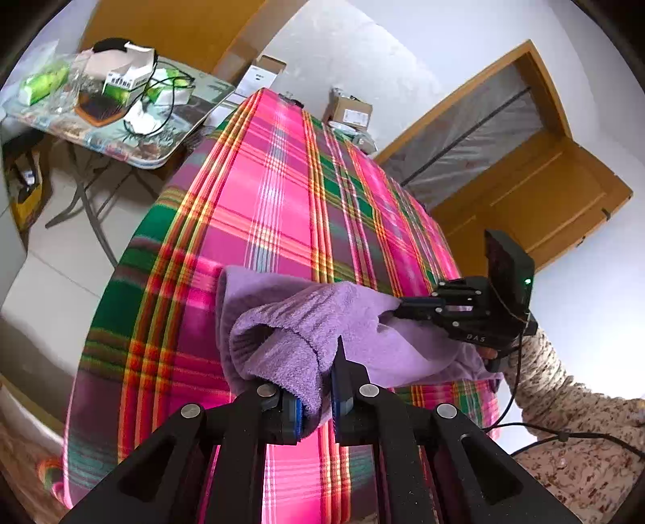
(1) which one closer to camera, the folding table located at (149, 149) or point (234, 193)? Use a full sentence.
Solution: Between the folding table located at (149, 149) and point (234, 193), the lens is nearest to point (234, 193).
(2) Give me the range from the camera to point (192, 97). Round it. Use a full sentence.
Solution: Point (192, 97) appears at a camera distance of 0.46 m.
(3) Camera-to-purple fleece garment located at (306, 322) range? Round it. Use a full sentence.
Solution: In this image, the depth of the purple fleece garment located at (306, 322) is roughly 0.11 m.
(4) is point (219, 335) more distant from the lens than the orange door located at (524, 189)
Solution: no
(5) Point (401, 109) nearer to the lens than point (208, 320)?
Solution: no
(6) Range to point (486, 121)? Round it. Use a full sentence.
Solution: The distance between the camera and point (486, 121) comes out to 1.30 m.
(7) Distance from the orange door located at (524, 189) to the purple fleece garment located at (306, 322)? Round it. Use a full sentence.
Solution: The 3D distance between the purple fleece garment located at (306, 322) and the orange door located at (524, 189) comes to 1.93 m.
